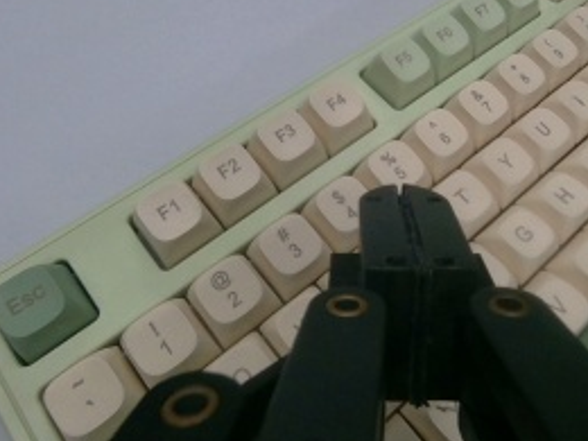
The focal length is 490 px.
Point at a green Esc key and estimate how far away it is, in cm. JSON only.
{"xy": [41, 306], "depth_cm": 11.4}
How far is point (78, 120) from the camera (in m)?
0.190
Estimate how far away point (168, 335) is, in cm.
11.5
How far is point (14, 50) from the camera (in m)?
0.208
